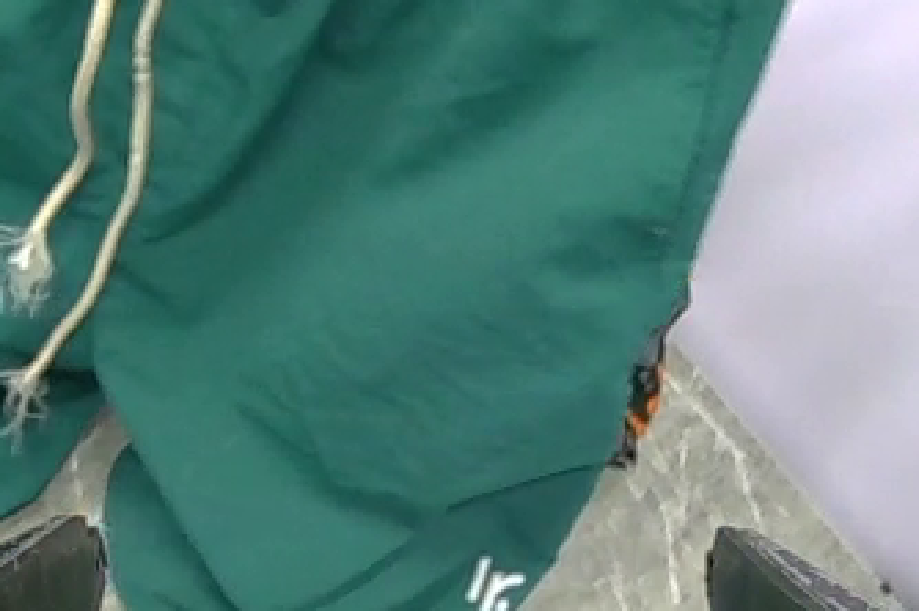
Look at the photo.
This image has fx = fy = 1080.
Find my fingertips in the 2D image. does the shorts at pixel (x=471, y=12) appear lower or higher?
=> Higher
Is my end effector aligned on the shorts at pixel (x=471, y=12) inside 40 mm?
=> No
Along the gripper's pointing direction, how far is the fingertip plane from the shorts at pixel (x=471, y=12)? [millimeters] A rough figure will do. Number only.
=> 280
